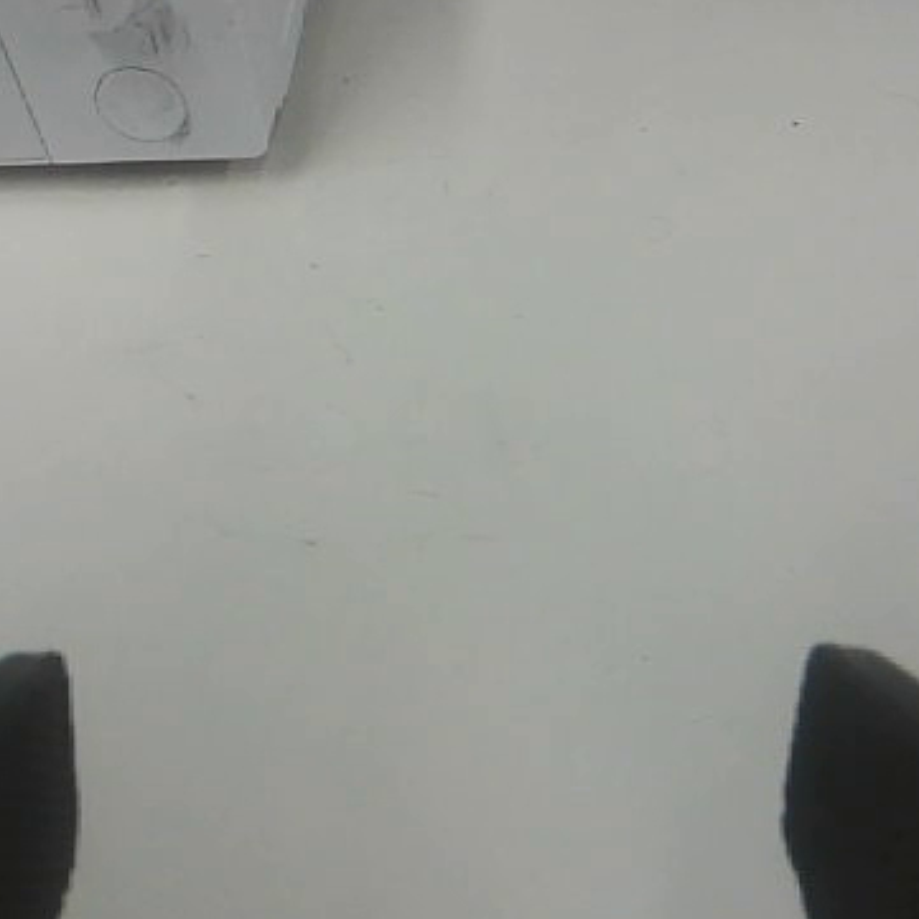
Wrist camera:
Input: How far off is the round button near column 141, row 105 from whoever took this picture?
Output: About 20.0 inches.
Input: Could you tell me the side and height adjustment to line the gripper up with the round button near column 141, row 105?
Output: Left by 4.2 inches and up by 0.2 inches.
